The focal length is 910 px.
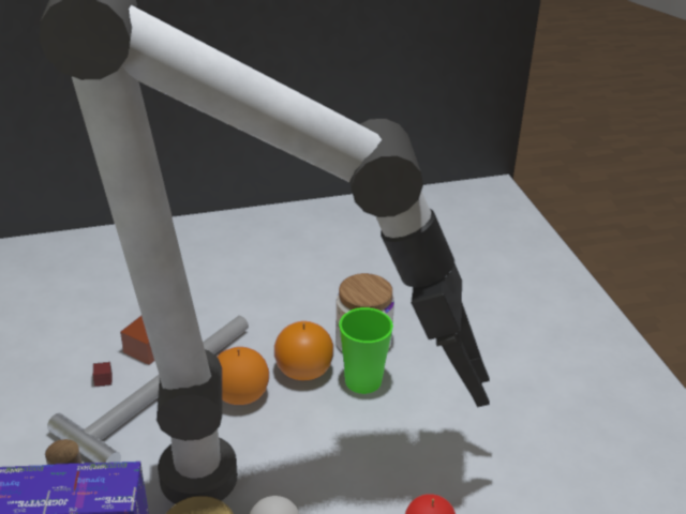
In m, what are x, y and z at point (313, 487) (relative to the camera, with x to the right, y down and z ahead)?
(-0.036, 0.285, 1.126)

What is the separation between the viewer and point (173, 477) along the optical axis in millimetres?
1089

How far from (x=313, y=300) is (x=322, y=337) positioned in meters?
0.186

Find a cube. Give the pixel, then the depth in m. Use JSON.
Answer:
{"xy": [102, 374], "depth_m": 1.248}

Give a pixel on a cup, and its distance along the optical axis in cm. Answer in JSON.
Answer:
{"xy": [363, 353], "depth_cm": 120.7}

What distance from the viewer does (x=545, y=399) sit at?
1260 mm

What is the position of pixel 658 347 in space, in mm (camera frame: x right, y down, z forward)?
(835, 240, 2410)

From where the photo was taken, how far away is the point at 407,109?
1.614 m

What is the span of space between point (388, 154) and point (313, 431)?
18.08 inches

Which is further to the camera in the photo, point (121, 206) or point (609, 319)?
point (609, 319)

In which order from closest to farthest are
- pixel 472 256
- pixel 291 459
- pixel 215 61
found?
pixel 215 61, pixel 291 459, pixel 472 256

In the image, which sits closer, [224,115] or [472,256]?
[224,115]

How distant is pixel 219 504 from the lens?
1.057 m

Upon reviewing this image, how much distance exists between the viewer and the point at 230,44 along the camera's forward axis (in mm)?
1455

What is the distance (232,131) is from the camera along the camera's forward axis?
154.4 centimetres

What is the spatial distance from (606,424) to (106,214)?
34.96 inches

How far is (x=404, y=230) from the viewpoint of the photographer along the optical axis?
3.123 ft

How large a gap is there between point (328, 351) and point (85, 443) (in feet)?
1.110

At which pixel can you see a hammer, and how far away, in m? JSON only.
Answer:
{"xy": [129, 406], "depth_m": 1.198}

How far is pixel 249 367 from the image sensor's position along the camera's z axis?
119.9 cm
